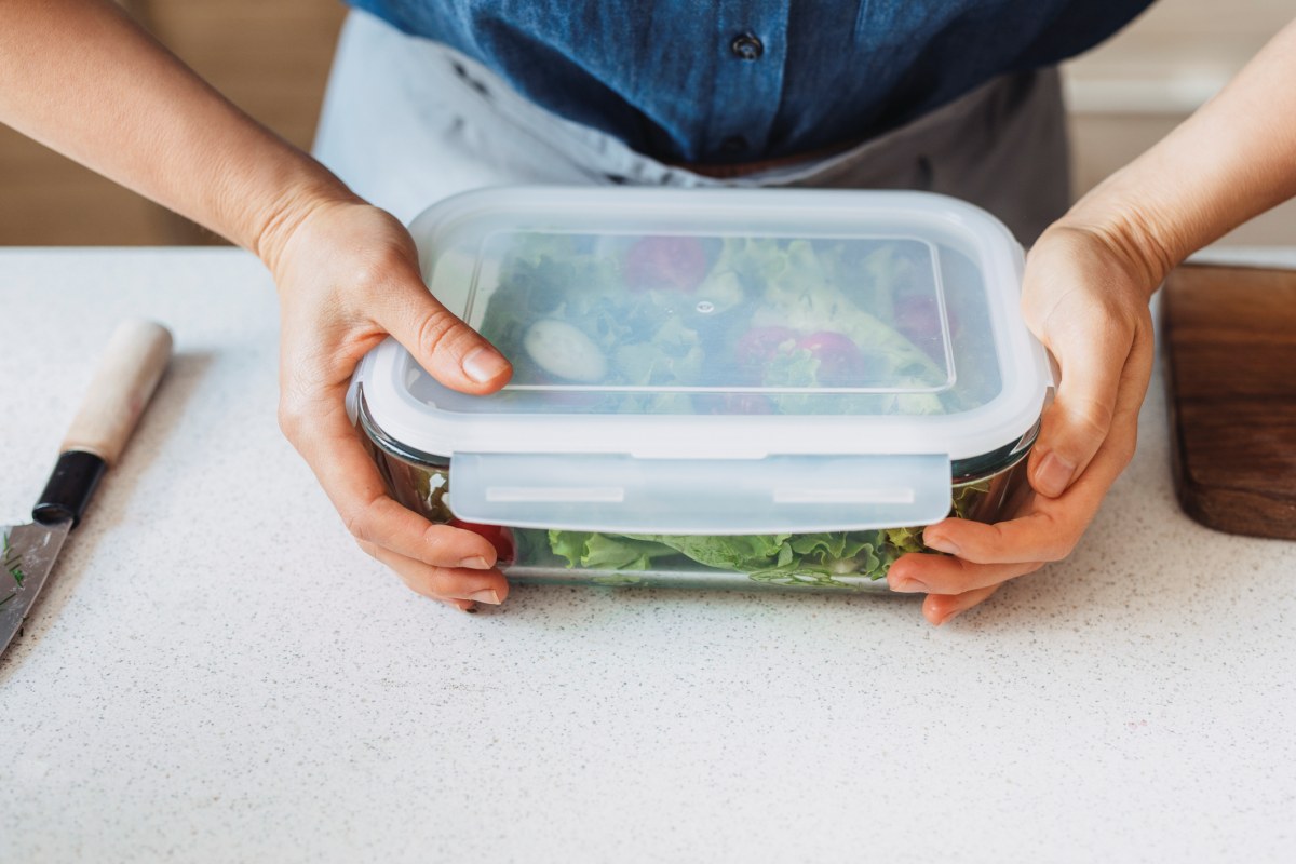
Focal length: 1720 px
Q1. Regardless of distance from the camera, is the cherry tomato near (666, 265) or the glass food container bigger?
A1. the glass food container

